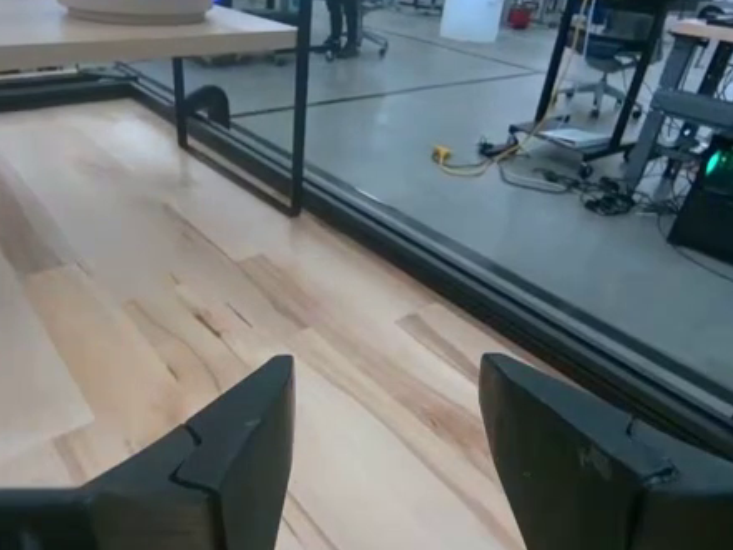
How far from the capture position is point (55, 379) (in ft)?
0.897

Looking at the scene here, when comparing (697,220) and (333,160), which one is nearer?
(697,220)

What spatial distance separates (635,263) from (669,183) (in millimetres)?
861

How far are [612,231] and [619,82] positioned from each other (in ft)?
5.921

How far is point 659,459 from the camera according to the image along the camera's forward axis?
65 millimetres

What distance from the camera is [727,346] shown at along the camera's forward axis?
1.865 meters

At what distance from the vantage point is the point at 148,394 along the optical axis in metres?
0.273

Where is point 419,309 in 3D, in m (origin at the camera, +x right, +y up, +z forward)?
(0.035, -0.023, 0.365)

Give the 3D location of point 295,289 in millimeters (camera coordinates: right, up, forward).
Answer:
(-49, -10, 369)

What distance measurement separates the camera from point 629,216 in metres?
2.697

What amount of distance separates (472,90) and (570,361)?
4350 mm

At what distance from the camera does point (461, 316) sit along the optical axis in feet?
1.198

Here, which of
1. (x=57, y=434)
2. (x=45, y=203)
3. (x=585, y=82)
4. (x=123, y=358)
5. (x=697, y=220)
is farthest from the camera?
(x=585, y=82)

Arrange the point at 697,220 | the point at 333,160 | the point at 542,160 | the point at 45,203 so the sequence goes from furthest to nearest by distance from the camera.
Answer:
the point at 542,160 → the point at 333,160 → the point at 697,220 → the point at 45,203

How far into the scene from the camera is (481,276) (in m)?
0.377

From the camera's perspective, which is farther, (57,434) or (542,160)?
(542,160)

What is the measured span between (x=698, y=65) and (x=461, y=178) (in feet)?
4.192

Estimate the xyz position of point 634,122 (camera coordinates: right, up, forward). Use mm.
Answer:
(1662, 953, 3459)

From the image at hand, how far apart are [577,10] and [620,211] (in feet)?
3.887

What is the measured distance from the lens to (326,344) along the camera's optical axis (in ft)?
1.062

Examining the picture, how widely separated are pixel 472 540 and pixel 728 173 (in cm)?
260.4

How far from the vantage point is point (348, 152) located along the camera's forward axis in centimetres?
304.4

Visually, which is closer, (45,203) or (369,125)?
(45,203)
